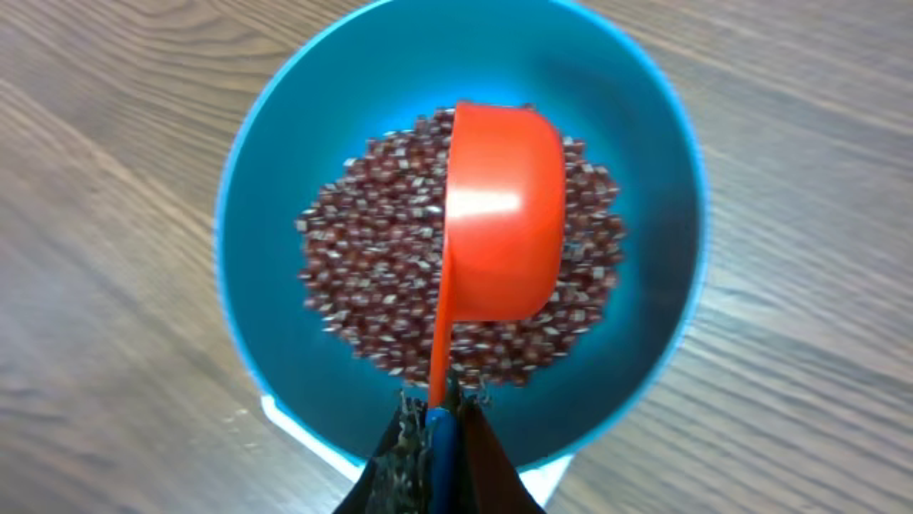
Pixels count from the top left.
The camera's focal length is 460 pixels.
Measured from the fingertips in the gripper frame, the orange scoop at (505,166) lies 13 millimetres to the right, 44 millimetres up and 38 millimetres forward.
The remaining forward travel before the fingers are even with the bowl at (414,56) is 134 millimetres.
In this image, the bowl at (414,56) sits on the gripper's left.
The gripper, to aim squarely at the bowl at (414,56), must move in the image up.
